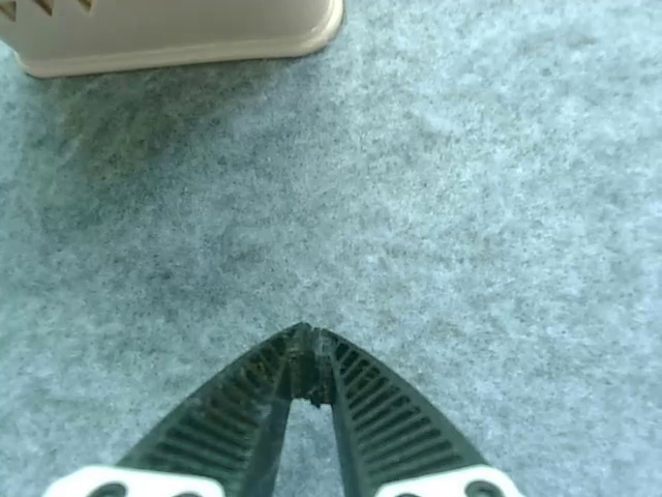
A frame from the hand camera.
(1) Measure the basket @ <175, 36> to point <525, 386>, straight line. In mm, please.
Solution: 174 mm
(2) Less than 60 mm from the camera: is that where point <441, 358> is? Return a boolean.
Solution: false
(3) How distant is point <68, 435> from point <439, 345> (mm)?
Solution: 126 mm
